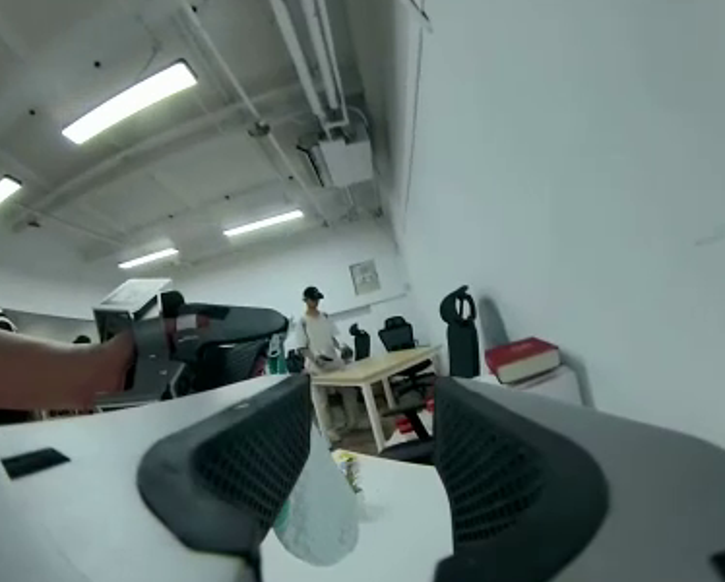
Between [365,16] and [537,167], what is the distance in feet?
6.653

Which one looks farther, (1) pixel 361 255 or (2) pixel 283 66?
(1) pixel 361 255

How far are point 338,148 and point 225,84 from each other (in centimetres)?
130.6

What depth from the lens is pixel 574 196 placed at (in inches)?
20.09

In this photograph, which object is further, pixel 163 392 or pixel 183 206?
pixel 183 206

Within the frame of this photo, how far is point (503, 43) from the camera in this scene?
49.6cm

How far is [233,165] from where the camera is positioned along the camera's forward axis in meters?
3.339

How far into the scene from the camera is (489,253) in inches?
43.49

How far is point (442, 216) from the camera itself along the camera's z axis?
63.84 inches

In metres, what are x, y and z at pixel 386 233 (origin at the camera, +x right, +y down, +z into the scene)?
(0.437, -1.021, 5.164)

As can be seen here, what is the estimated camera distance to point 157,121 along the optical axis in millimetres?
2385

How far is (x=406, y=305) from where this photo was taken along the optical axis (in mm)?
5070

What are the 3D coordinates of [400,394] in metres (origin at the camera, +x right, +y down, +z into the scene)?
(0.486, 1.367, 3.809)

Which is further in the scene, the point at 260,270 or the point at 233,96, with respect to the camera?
the point at 260,270

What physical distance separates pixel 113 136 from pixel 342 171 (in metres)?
2.666

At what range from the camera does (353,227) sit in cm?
519.7

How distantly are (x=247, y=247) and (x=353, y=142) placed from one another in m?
3.469
